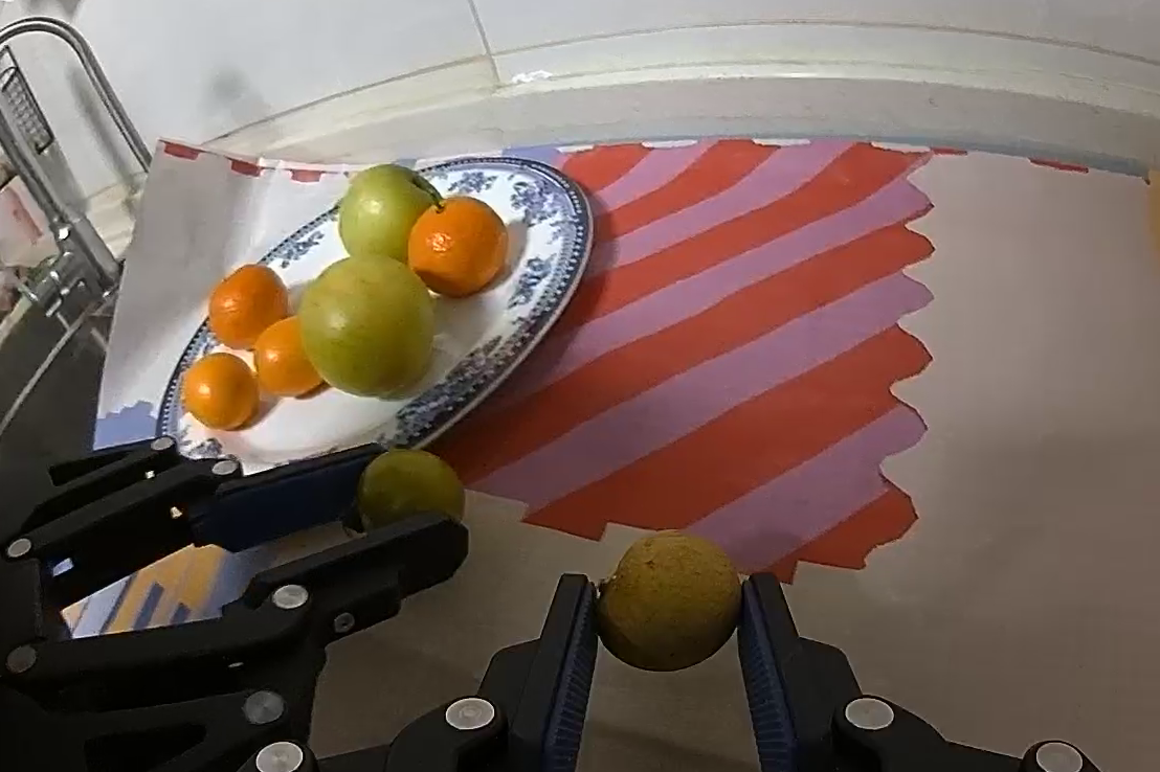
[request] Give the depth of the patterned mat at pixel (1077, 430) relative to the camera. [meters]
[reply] 0.156m
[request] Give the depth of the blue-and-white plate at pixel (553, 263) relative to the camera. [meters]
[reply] 0.231m
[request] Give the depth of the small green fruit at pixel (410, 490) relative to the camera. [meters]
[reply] 0.148m
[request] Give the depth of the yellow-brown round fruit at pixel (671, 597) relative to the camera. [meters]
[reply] 0.107m
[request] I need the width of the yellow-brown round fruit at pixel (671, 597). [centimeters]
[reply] 2.4cm
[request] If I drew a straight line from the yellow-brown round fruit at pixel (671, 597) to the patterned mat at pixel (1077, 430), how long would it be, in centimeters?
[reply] 12.9cm
